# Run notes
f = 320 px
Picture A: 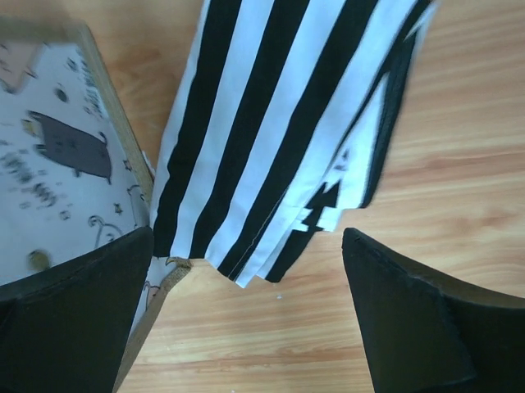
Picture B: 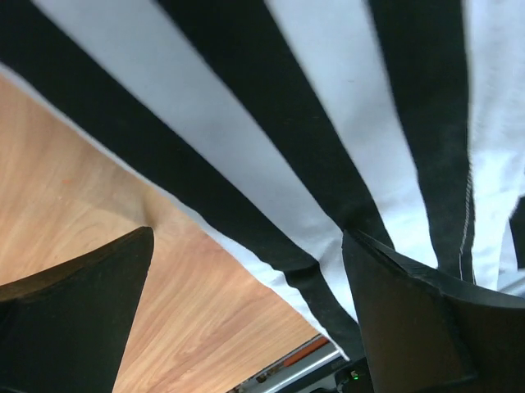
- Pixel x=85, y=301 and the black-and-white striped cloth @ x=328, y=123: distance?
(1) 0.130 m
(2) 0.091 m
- 2
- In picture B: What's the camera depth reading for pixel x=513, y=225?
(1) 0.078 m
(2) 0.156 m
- 2
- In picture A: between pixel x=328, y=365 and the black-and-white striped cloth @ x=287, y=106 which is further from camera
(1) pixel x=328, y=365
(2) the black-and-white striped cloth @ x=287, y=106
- 1
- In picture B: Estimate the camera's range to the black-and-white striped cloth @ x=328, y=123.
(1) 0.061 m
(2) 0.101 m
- 2
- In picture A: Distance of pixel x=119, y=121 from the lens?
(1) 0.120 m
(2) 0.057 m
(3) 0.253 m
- 3
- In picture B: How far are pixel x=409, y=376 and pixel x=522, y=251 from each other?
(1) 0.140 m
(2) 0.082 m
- 1
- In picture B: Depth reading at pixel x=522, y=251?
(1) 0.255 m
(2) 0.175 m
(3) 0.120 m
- 2
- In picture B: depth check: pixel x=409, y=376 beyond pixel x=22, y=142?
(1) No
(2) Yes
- 1
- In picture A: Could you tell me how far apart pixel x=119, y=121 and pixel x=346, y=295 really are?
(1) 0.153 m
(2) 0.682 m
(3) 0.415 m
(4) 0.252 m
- 4
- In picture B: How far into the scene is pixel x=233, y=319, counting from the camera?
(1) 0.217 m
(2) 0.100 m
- 1
